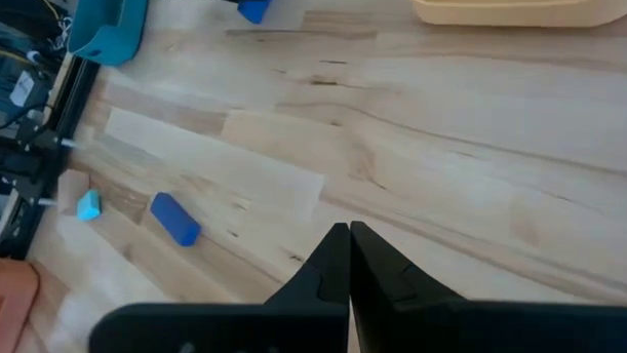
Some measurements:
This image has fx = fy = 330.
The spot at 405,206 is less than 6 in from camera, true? no
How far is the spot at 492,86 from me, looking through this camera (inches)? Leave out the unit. 8.9
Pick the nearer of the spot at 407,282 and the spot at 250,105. spot at 407,282
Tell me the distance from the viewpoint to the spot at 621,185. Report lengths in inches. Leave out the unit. 7.0
